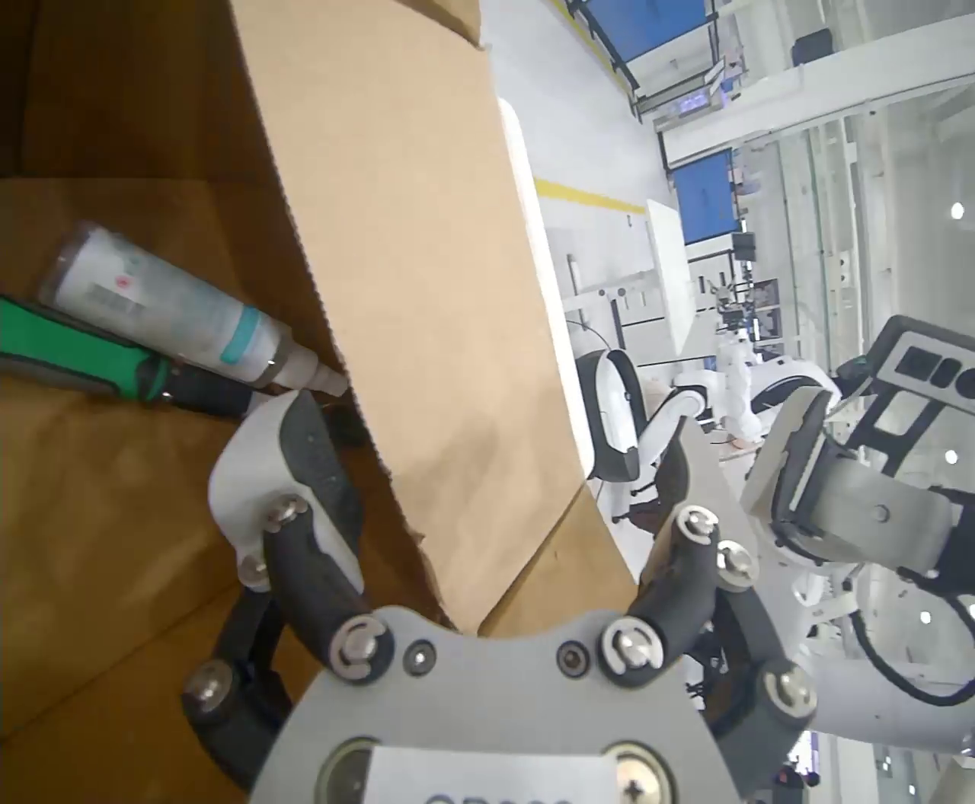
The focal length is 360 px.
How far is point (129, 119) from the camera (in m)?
0.13
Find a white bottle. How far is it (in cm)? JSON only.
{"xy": [168, 304], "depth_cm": 15.0}
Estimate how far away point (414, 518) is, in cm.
11.3
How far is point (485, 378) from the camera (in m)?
0.15
